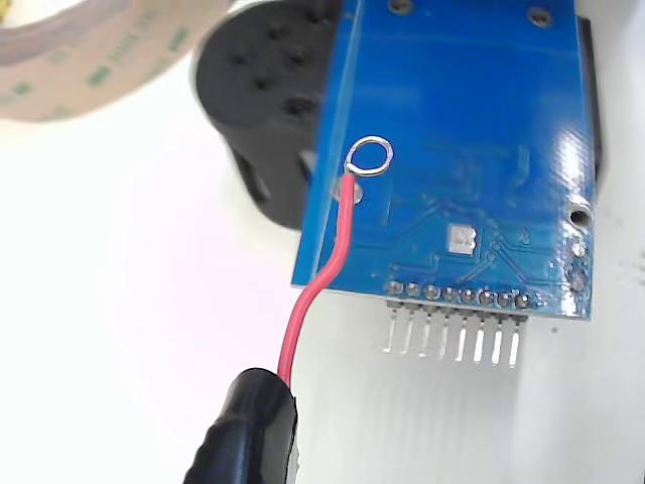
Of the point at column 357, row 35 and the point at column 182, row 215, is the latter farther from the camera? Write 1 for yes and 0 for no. 1
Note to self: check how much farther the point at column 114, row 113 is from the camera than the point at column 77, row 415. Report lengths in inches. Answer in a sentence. The point at column 114, row 113 is farther from the camera than the point at column 77, row 415 by 2.6 inches.
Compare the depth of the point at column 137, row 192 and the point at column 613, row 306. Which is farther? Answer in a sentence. Of the point at column 137, row 192 and the point at column 613, row 306, the one with the larger depth is the point at column 137, row 192.
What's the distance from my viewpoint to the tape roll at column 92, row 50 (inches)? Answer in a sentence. The distance from the camera to the tape roll at column 92, row 50 is 11.8 inches.
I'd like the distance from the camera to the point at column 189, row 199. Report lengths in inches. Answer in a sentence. The z-distance from the camera to the point at column 189, row 199 is 11.9 inches.
